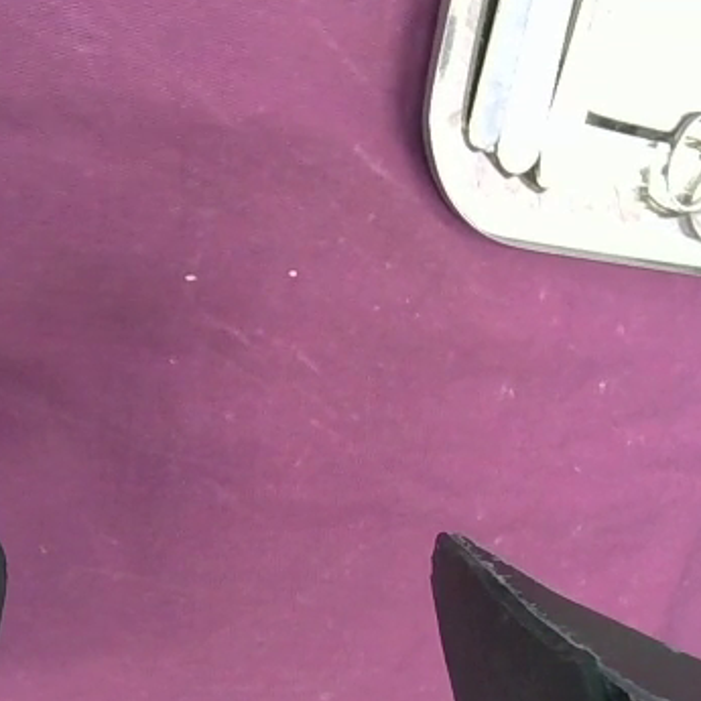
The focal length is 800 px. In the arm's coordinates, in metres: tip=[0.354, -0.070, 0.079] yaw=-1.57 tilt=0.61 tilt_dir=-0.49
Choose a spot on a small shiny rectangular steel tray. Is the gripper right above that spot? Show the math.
Small shiny rectangular steel tray: pixel (663, 17)
Where the gripper would land: (151, 436)
Error right in the image ≈ 0.144 m
Error up in the image ≈ 0.108 m
Image right, in the arm's axes = (cos(yaw), sin(yaw)) = (cos(-1.57), sin(-1.57)) = (0.001, -1.000)
Image up, in the arm's axes = (-sin(yaw), cos(yaw)) = (1.000, 0.001)
Move = error right × image right + error up × image up = 0.144 × (0.001, -1.000) + 0.108 × (1.000, 0.001) = (0.108, -0.144) m
New position = tip + move = (0.354, -0.070) + (0.108, -0.144) = (0.462, -0.214) m
Distance to move = √(0.108² + (-0.144)²) = 0.180 m
Lined up (within 0.02 m)? 0.180 ≥ 0.02, so no
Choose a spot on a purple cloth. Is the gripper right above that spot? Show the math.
Purple cloth: pixel (53, 244)
Where the gripper would land: (151, 436)
Error right in the image ≈ -0.021 m
Error up in the image ≈ 0.050 m
Image right, in the arm's axes = (cos(yaw), sin(yaw)) = (cos(-1.57), sin(-1.57)) = (0.001, -1.000)
Image up, in the arm's axes = (-sin(yaw), cos(yaw)) = (1.000, 0.001)
Move = error right × image right + error up × image up = -0.021 × (0.001, -1.000) + 0.050 × (1.000, 0.001) = (0.050, 0.021) m
New position = tip + move = (0.354, -0.070) + (0.050, 0.021) = (0.404, -0.049) m
Distance to move = √(0.050² + 0.021²) = 0.054 m
Lined up (within 0.02 m)? 0.054 ≥ 0.02, so no
